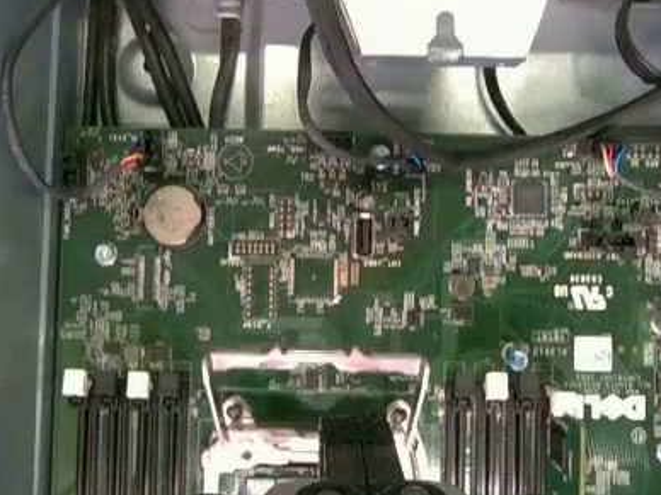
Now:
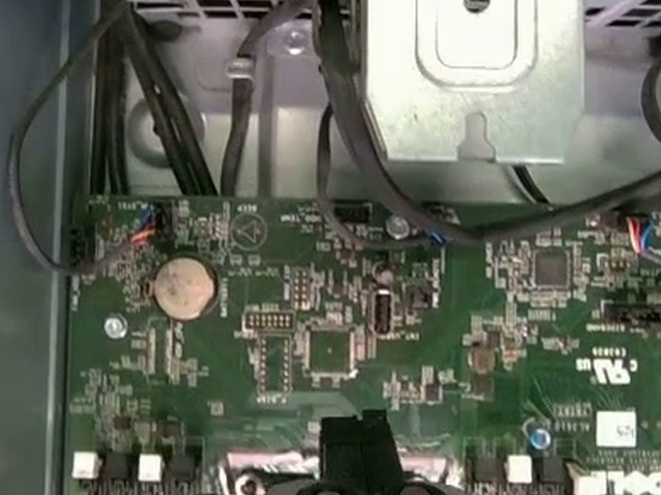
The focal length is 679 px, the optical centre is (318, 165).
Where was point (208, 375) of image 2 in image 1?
[196, 301]
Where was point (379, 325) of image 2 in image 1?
[360, 249]
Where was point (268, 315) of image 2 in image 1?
[254, 243]
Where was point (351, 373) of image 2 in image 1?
[335, 299]
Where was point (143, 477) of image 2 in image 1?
[132, 394]
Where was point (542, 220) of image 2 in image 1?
[520, 148]
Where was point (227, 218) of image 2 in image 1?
[214, 149]
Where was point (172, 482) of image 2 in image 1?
[160, 400]
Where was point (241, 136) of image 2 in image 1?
[229, 73]
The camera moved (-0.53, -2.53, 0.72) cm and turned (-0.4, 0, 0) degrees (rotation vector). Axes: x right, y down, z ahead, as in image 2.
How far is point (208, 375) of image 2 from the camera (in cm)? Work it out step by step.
In image 1: (196, 301)
Lens distortion: small
With the camera's turn undone = (196, 301) rotated by (0.4, 0, 0) degrees = (196, 296)
Disparity in y = 296 - 375 = -79 px
Pixels from centre = 296 - 165 = 131 px
Depth = (focal length * move down - pixels from centre * move ahead) / disparity = (679 * (-2.53) - 131 * 0.72) / (-79) = (-1717.87 - 94.32) / (-79) = -1812.19 / (-79) = 22.9 cm
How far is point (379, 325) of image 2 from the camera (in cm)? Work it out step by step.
In image 1: (360, 249)
Lens distortion: small
With the camera's turn undone = (360, 249) rotated by (0.4, 0, 0) degrees = (360, 244)
Disparity in y = 244 - 325 = -81 px
Pixels from centre = 244 - 165 = 79 px
Depth = (focal length * move down - pixels from centre * move ahead) / disparity = (679 * (-2.53) - 79 * 0.72) / (-81) = (-1717.87 - 56.88) / (-81) = -1774.75 / (-81) = 21.9 cm
